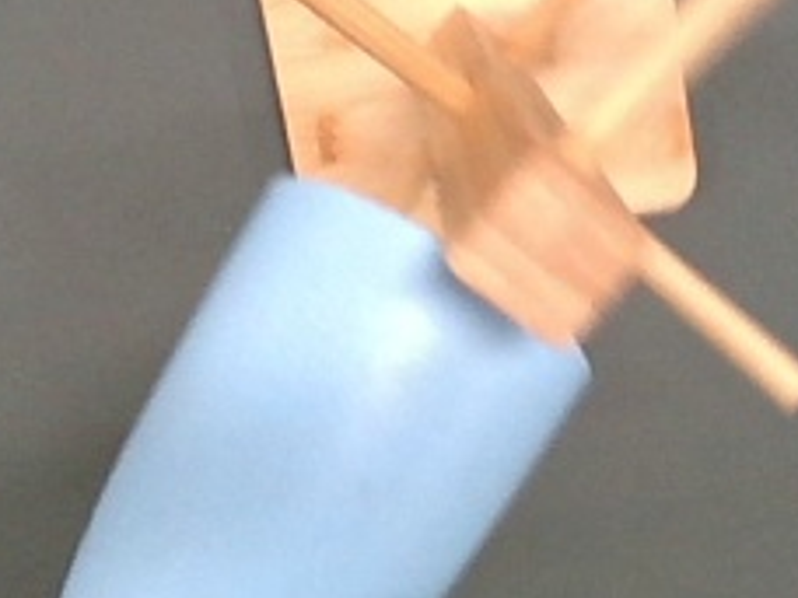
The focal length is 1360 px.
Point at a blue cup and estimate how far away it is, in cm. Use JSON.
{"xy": [344, 421], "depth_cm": 23.9}
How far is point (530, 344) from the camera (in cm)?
24.2
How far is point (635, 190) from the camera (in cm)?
54.9
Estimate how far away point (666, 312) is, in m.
0.569
